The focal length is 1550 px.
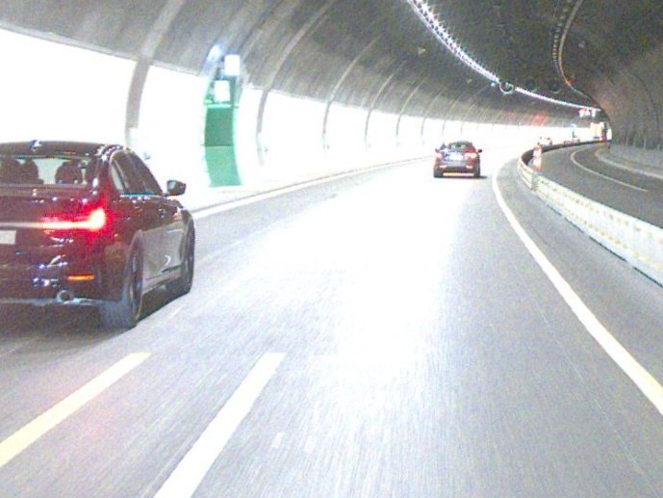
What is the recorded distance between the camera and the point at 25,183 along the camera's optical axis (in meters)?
11.2

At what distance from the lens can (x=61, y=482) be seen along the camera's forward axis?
708cm

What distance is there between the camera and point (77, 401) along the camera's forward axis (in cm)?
927

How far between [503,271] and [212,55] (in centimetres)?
2444

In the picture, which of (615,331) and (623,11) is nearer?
(615,331)

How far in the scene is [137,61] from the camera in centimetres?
3326

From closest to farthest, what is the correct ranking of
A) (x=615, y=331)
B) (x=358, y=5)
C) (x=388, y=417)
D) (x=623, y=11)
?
(x=388, y=417) → (x=615, y=331) → (x=358, y=5) → (x=623, y=11)

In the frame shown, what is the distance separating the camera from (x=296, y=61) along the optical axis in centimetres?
5718

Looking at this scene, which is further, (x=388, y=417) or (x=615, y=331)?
(x=615, y=331)

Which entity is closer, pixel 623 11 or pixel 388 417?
pixel 388 417

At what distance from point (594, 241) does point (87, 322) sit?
45.1 ft

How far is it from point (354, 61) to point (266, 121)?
60.7 feet

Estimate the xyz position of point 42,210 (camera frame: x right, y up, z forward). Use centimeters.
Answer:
(-199, 26, 1098)

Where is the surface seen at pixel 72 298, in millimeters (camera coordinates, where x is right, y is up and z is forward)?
(-1792, -316, 11028)

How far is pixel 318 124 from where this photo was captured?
2806 inches

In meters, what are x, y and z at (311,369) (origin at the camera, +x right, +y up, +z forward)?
(-0.13, -0.76, 10.52)

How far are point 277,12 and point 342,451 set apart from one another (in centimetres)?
3915

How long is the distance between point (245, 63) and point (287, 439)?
39939 mm

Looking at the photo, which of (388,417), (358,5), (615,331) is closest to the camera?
(388,417)

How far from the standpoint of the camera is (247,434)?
8202 millimetres

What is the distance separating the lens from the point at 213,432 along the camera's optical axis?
824 centimetres

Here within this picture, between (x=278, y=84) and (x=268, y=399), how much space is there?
47271 millimetres

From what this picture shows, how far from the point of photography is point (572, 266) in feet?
63.2
